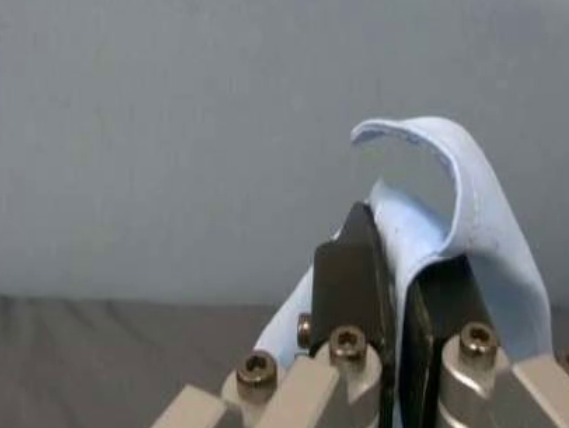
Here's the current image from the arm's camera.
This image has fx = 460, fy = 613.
<question>If I'm looking through this camera, how far away is the blue cloth @ (416, 242) in cm? Roughly is fine. Format: JSON</question>
<answer>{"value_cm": 12}</answer>
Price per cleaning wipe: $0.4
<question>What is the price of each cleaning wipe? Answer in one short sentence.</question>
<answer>Each cleaning wipe costs $0.4.</answer>
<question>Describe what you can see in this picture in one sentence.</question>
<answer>My gripper is holding a piece of light blue cloth that curls over at the top, in front of a plain grey background with a darker grey area below it.</answer>
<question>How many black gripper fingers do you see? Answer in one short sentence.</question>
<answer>I see two black gripper fingers.</answer>
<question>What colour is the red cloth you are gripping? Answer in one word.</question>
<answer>Blue</answer>
